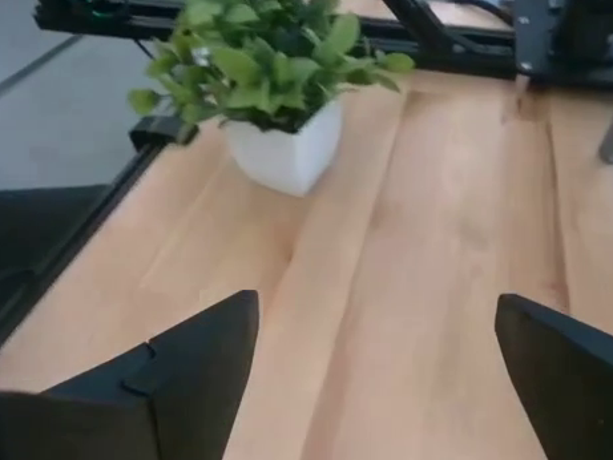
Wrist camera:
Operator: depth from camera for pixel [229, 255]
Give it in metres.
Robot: 0.308
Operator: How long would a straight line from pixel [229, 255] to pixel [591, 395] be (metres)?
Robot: 0.261
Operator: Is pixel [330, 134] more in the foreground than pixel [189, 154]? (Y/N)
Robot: Y
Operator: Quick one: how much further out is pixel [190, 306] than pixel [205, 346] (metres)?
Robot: 0.208
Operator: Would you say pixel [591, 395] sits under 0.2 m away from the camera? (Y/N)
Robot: Y
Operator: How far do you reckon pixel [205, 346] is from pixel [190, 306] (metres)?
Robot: 0.217
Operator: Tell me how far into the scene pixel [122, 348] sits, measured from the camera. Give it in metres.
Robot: 0.268
